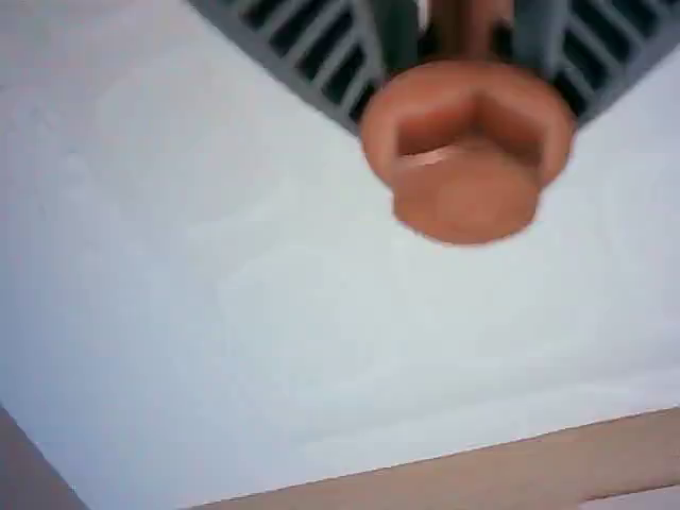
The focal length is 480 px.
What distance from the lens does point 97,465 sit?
0.663 ft

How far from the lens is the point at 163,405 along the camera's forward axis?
0.724 feet

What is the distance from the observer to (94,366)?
218 mm

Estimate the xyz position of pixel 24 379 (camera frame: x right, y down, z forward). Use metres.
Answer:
(-0.129, 0.056, 0.206)

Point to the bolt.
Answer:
(468, 148)

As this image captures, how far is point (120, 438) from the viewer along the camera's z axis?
210mm

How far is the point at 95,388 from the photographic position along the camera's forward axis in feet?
0.705

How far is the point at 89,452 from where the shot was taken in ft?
0.668

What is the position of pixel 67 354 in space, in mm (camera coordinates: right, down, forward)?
(-116, 47, 217)

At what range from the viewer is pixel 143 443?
8.33 inches

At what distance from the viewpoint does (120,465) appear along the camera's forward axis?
0.205 m
